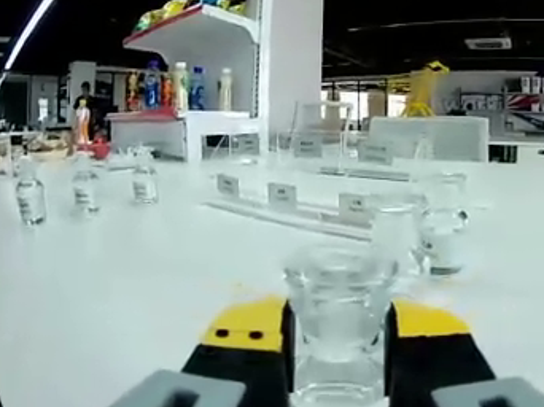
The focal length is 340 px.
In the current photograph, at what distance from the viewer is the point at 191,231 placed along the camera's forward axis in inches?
16.82

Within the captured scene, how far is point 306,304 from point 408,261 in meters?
0.113

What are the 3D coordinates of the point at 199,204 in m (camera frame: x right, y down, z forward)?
(-0.122, 0.004, 0.560)

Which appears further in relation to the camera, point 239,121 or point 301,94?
point 301,94

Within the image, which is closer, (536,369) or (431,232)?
(536,369)

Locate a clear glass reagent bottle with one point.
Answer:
[336, 352]

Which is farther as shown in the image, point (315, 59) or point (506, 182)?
point (315, 59)

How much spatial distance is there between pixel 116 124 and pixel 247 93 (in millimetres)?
654

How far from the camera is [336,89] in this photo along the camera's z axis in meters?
5.526

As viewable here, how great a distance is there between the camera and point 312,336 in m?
0.104

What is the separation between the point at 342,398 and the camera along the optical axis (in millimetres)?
105

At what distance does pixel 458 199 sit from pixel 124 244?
356 mm

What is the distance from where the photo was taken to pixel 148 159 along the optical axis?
541 millimetres

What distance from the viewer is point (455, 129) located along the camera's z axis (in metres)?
1.045

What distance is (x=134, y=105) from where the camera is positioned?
1455 mm

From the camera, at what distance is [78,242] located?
0.365 m

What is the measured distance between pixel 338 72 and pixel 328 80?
0.732ft

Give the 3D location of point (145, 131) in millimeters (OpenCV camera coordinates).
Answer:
(-505, -259, 1235)
